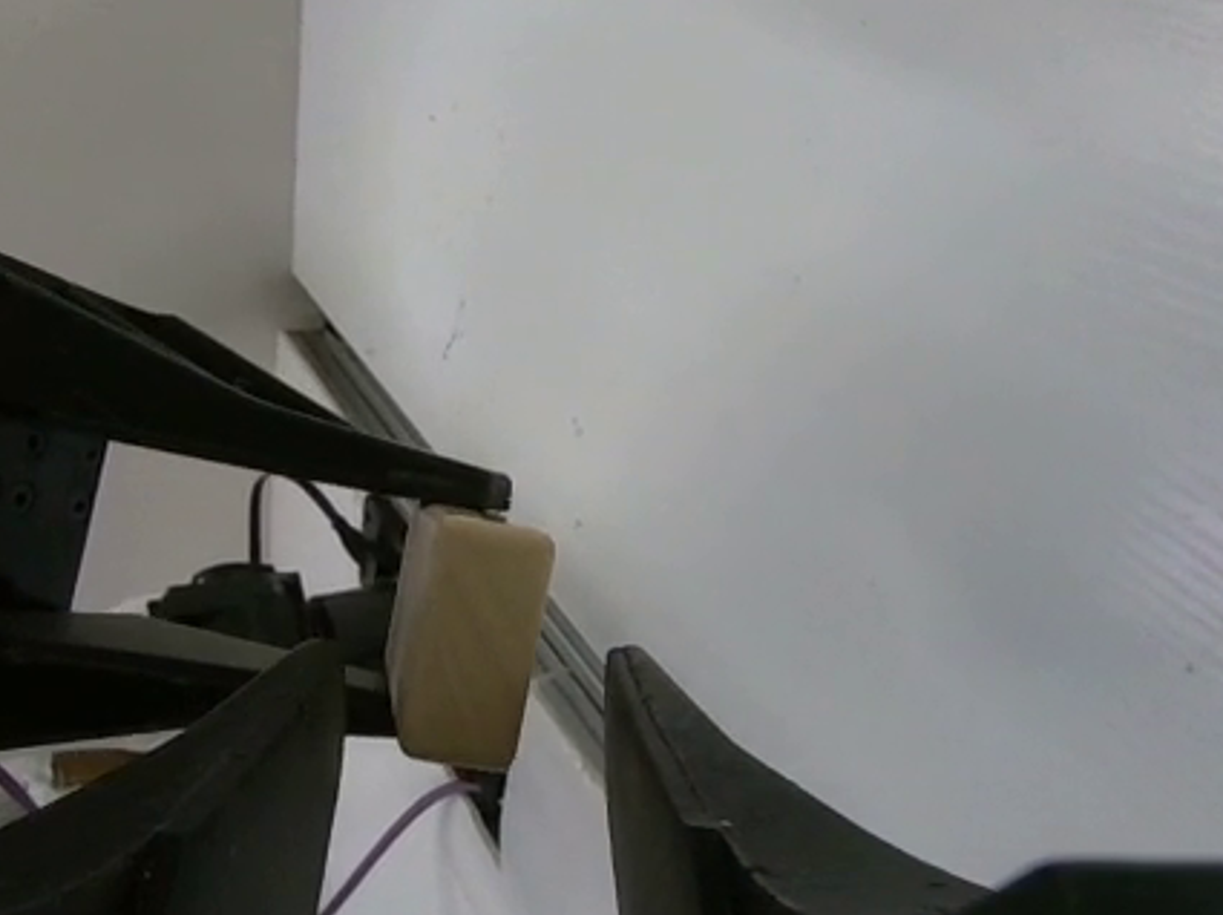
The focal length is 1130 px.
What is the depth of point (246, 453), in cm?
15.7
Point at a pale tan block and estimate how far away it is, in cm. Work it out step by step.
Pixel: (473, 576)
Edges: (440, 760), (486, 520)
Apparent size = sqrt((486 - 440)**2 + (760 - 520)**2) = 244 px
Real size ~ 2.9 cm
Distance from the camera = focal length * real size / apparent size = 1130 * 2.9 / 244 = 13.4 cm
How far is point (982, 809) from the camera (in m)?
0.30
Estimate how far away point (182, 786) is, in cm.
9.2
